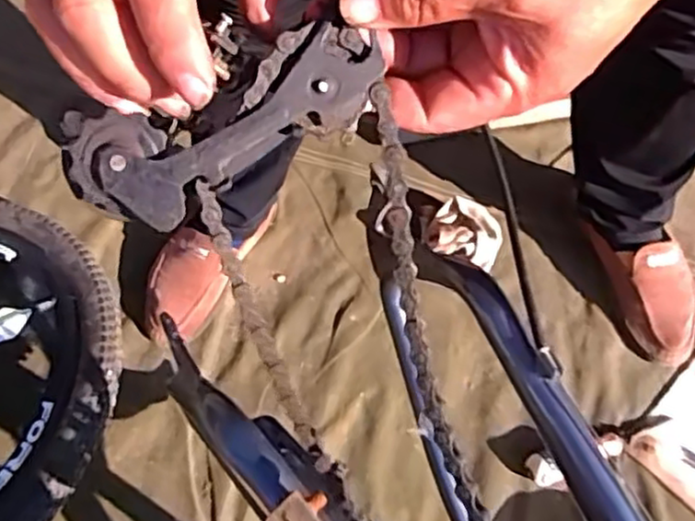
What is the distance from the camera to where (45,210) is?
3.142ft

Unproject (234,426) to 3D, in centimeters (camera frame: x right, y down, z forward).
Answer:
(-5.3, 7.3, 32.2)

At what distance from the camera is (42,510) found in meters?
0.665

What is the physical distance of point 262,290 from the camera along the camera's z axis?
0.931 m

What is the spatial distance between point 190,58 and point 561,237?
0.881 m

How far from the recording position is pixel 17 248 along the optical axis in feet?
2.812

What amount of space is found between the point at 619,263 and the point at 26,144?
0.828 metres

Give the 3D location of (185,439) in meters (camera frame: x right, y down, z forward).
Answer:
(-0.196, 0.207, 0.837)

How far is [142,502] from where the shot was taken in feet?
2.633

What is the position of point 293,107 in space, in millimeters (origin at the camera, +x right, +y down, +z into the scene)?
(-22, -59, 265)

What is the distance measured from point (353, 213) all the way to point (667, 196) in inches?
14.91

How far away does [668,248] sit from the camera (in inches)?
36.83

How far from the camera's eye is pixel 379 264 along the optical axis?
0.458m

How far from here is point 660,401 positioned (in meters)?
0.922

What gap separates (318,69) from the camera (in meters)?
0.265

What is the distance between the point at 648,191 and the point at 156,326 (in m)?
0.608
